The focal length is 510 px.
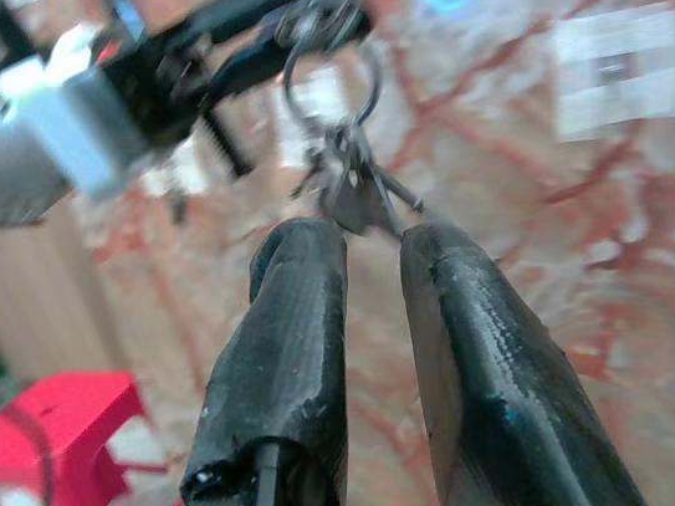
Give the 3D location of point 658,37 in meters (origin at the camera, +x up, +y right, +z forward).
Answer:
(0.183, 0.273, 0.410)

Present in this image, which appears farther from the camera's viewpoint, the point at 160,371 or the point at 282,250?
the point at 160,371

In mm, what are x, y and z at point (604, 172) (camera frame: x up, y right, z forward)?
(77, 254, 461)

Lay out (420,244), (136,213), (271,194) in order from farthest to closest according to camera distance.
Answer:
1. (136,213)
2. (271,194)
3. (420,244)

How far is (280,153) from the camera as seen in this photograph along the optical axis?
599 millimetres

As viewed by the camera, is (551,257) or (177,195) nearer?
(551,257)

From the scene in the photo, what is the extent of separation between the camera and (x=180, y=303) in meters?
0.764

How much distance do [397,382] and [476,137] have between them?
12.84 inches

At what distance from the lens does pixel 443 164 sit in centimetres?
52.3

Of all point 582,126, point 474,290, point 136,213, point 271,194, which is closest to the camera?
point 474,290

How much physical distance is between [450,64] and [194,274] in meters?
0.456

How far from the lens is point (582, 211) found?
481 millimetres

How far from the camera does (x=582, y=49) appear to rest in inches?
17.16

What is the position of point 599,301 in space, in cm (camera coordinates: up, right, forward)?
(-5.0, 27.2, 50.2)

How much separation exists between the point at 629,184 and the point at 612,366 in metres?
0.198

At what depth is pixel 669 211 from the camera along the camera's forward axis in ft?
1.472

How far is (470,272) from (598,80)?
454 mm

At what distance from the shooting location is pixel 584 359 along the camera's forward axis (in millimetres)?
528

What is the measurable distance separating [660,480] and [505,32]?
51.2 centimetres

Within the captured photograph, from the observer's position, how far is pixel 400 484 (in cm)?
69.9

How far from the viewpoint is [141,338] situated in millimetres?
834

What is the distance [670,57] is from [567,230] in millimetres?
173

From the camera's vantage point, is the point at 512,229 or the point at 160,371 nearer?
the point at 512,229
